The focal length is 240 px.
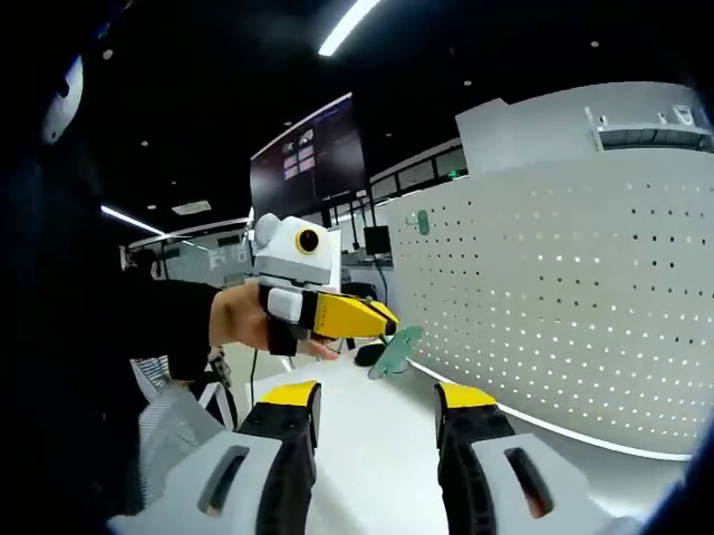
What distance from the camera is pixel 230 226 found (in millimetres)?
4740

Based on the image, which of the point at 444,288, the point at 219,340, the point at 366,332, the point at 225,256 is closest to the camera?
the point at 366,332

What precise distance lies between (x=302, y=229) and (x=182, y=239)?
6176 millimetres

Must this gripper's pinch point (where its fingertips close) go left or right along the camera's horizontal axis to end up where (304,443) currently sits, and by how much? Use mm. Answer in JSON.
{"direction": "left", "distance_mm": 34}

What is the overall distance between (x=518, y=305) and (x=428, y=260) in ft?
0.598

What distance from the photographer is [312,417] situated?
0.081 meters

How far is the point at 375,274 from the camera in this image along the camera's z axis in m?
2.802

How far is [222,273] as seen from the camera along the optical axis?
15.641 feet

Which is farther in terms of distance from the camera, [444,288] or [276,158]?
[276,158]

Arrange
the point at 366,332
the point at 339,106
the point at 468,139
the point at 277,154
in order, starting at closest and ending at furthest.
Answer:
the point at 366,332 < the point at 339,106 < the point at 277,154 < the point at 468,139

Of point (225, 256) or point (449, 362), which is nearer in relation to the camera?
point (449, 362)

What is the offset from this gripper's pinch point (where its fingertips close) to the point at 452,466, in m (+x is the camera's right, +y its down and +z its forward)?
(0.016, 0.009, -0.072)

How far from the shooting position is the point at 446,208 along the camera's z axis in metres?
0.348

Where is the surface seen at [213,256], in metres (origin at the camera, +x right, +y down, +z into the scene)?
(-3.677, -0.401, 4.673)

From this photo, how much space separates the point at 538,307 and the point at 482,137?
294.8 centimetres

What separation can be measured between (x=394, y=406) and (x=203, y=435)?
0.327 metres

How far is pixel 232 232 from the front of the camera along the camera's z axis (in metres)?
4.785

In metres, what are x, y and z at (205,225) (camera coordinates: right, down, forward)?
(-3.886, -1.144, 4.531)

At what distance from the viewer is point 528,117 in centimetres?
183.6

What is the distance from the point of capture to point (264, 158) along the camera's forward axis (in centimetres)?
83.4

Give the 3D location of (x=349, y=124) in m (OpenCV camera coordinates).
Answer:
(-0.060, -0.439, 0.592)

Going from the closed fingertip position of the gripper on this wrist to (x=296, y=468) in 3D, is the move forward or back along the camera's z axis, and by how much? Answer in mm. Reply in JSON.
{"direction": "back", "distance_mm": 74}

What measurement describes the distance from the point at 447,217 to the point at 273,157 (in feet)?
2.524

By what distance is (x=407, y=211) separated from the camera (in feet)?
1.418

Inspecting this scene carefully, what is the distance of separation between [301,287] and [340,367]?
1.309ft

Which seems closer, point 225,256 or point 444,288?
point 444,288

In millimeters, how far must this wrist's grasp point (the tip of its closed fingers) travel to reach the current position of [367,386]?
383
